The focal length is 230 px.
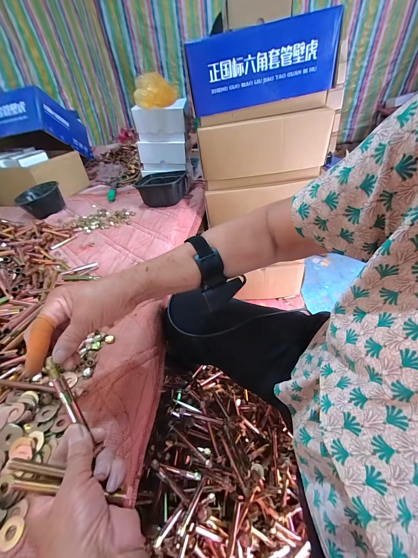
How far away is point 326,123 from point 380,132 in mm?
575

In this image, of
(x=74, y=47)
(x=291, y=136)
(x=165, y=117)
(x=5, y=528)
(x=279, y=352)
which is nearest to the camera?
(x=5, y=528)

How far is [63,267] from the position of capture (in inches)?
22.98

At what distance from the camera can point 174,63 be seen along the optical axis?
6.442 feet

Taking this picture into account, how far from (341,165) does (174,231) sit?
514 millimetres

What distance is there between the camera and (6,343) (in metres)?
0.388

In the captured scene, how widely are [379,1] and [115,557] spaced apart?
296.4 cm

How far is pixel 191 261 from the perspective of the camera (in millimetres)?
325

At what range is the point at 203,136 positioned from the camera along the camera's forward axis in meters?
0.682

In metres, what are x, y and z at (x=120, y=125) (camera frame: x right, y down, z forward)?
(-0.782, -1.359, 2.069)

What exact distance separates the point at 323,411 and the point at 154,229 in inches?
23.72

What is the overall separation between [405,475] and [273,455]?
0.427 meters

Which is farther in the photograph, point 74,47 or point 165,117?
point 74,47

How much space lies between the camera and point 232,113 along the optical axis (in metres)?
0.663

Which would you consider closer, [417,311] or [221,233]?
[417,311]

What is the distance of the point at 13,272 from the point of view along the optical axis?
1.716 ft

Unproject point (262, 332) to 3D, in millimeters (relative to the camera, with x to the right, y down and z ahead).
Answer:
(100, 99, 435)

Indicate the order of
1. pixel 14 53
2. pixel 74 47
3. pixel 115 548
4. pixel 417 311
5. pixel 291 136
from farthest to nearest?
pixel 74 47
pixel 14 53
pixel 291 136
pixel 417 311
pixel 115 548

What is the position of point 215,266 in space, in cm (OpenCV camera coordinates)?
(0.9, -1.8, 33.6)

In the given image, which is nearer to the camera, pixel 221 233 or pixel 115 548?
pixel 115 548

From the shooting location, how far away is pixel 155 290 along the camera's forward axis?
1.039ft

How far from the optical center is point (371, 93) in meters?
2.033

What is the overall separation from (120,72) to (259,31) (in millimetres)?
1943
